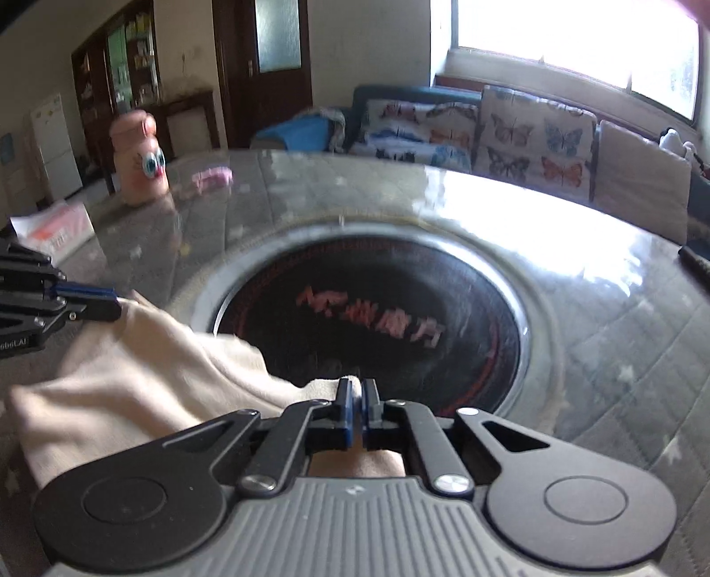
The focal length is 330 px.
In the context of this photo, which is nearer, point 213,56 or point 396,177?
point 396,177

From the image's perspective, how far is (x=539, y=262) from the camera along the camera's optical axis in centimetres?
29.0

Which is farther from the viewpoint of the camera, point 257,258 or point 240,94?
point 240,94

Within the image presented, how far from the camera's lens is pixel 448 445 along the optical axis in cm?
7.1

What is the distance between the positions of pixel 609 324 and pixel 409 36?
1.965 metres

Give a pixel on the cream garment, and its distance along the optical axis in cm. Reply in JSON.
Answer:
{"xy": [133, 373], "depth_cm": 15.2}

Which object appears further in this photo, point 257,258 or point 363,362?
point 257,258

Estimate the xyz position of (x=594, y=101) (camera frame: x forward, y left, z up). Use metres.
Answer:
(1.507, -1.688, 1.446)

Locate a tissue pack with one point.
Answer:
[53, 229]

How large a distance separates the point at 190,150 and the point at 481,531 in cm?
336.8

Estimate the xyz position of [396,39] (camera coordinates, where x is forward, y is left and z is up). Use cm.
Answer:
(143.5, -23.9, 155.7)

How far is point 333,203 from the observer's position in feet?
1.273

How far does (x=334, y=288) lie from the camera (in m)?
0.270

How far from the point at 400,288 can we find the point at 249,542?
0.785ft

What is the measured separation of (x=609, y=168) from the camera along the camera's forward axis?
1.159m

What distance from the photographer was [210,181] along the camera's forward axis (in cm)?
46.2

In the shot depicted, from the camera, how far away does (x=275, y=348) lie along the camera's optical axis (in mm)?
222

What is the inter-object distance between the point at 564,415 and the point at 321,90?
2.244m

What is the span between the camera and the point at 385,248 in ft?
1.026
